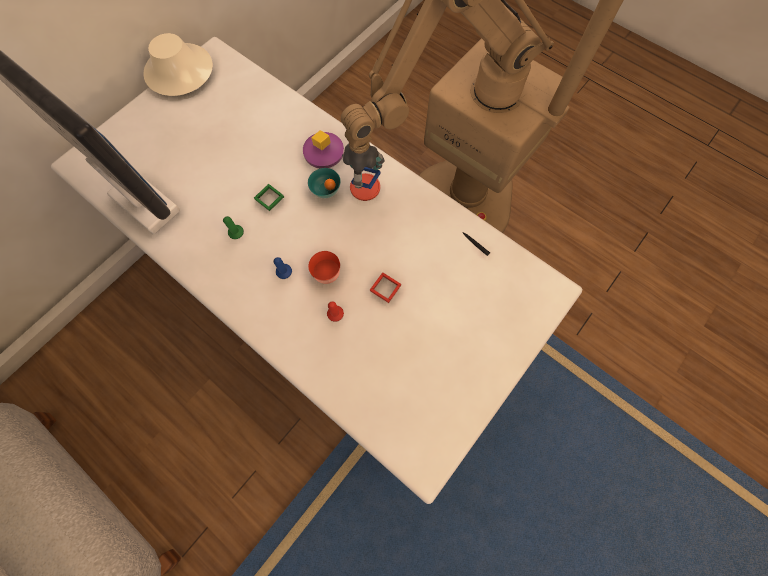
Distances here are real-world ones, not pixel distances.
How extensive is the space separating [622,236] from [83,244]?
2616 millimetres

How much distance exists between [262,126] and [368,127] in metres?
0.596

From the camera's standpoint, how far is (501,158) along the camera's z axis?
1.433 metres

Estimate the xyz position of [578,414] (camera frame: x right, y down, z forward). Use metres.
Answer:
(0.860, 0.559, 1.904)

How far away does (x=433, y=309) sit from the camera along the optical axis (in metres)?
1.327

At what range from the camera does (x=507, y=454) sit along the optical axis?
1851mm

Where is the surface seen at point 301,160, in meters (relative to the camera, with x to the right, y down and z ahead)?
(-0.290, -0.448, 1.514)

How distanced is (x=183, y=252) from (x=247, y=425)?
0.900 m

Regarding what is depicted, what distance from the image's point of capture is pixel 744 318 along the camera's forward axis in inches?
81.51

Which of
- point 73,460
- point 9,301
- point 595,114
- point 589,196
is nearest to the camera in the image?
point 73,460

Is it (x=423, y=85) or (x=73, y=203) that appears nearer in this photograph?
(x=73, y=203)

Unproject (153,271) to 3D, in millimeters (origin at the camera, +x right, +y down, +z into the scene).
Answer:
(-1166, -83, 2177)

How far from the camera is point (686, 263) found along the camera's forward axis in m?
2.168

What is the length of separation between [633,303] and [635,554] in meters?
1.081

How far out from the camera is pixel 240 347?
80.42 inches

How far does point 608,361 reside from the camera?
2006 mm

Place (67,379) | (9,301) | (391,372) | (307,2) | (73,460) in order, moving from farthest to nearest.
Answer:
(307,2), (67,379), (9,301), (73,460), (391,372)

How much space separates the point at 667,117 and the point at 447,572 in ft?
8.630

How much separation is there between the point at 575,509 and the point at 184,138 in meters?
2.107

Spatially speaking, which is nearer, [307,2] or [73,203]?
[73,203]

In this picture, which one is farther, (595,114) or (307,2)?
(595,114)

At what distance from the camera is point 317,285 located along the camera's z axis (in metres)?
1.356

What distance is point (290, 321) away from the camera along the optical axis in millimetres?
1318
